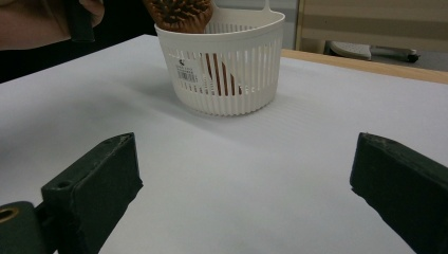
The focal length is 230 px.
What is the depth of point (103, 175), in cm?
6.6
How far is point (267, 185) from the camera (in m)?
0.20
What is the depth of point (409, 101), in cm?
28.0
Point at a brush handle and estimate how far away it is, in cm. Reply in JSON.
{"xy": [78, 14], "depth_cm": 25.3}
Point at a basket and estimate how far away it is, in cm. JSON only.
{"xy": [223, 61], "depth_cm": 24.0}
